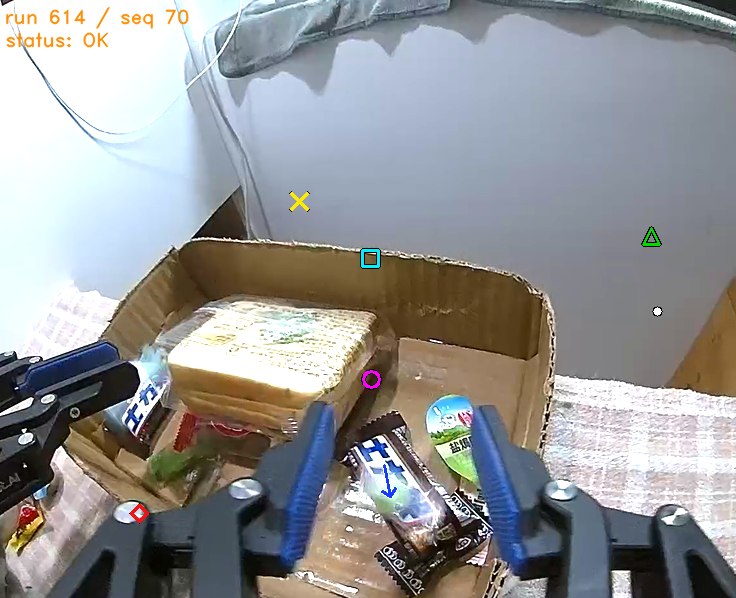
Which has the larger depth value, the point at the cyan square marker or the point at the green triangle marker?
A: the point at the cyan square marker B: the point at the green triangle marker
B
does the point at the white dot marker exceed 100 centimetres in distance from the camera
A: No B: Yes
A
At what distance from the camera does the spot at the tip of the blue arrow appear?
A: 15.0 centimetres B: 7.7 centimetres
A
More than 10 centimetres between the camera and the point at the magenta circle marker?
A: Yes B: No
A
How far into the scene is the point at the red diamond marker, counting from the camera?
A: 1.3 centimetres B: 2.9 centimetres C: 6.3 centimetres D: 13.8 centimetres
C
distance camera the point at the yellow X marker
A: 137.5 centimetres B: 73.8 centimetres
B
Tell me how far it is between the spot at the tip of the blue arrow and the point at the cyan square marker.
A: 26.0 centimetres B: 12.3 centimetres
B
